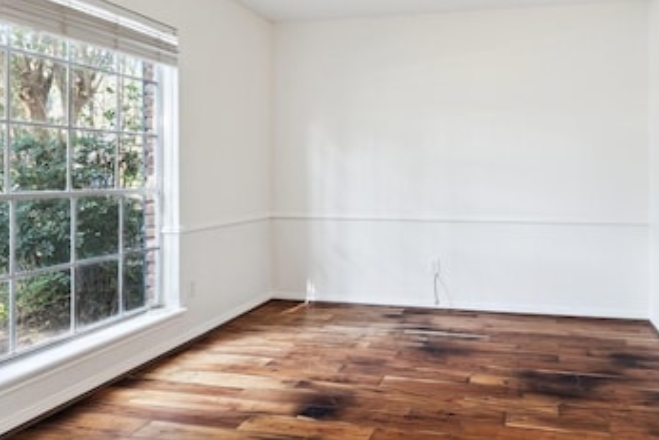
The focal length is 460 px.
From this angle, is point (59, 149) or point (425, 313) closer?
point (59, 149)

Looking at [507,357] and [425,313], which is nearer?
[507,357]

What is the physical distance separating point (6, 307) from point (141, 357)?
0.84 meters

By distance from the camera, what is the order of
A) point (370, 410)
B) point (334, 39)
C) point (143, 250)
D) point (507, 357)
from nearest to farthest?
point (370, 410)
point (507, 357)
point (143, 250)
point (334, 39)

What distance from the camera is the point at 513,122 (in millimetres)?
3620

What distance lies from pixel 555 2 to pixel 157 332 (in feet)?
12.6

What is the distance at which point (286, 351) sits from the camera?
3365 mm

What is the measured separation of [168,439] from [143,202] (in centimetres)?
159

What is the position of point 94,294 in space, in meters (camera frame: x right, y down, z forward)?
(-1.30, 0.41, 3.18)

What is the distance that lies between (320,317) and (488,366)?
63.4 inches

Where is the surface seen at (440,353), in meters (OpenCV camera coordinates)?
(0.79, 0.89, 3.09)

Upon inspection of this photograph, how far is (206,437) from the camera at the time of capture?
95.7 inches

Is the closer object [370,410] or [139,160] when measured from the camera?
[370,410]

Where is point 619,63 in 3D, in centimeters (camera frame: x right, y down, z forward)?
(239, -128, 321)

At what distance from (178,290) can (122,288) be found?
352 millimetres

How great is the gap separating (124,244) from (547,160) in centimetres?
316

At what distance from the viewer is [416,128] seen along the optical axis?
3984mm

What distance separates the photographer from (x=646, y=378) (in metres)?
2.45

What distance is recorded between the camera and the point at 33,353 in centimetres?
290

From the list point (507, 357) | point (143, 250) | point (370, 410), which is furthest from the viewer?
point (143, 250)

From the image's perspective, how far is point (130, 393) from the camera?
2.97 metres

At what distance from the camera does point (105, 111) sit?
124 inches

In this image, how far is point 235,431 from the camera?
245cm
